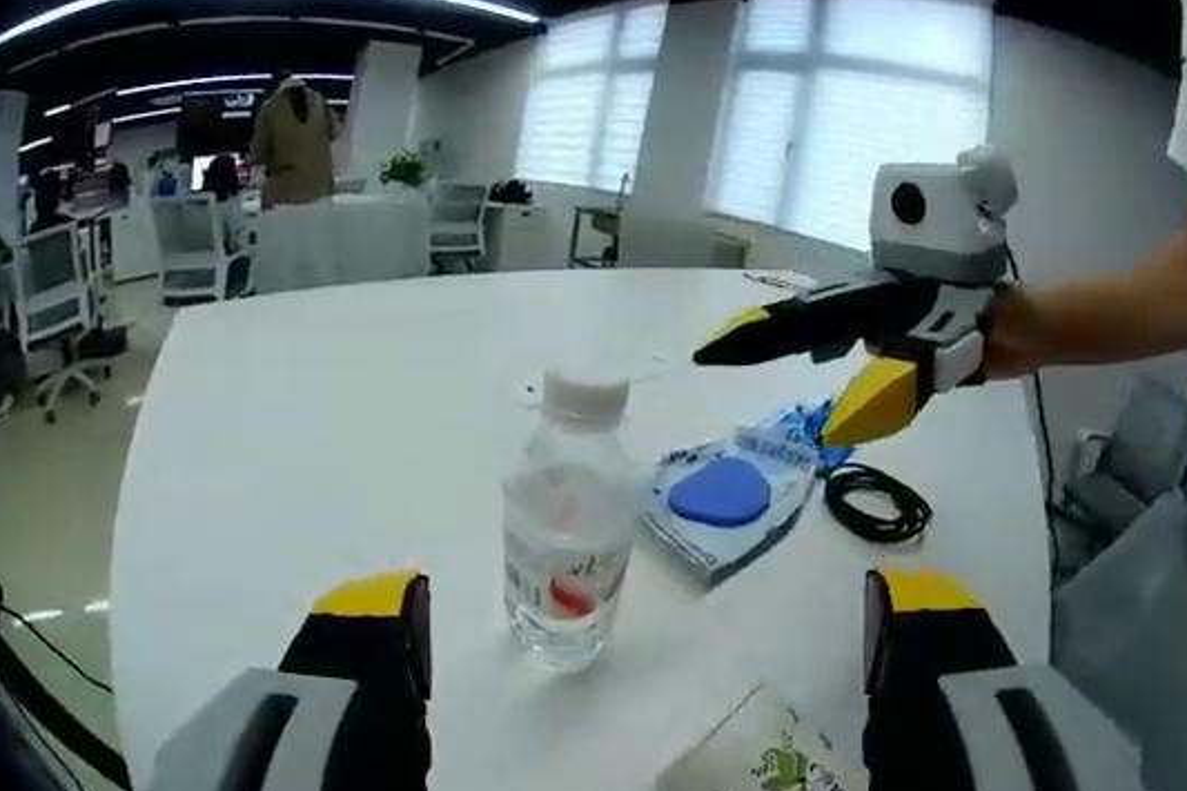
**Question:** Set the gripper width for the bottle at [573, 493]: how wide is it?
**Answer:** Just about 6 centimeters.

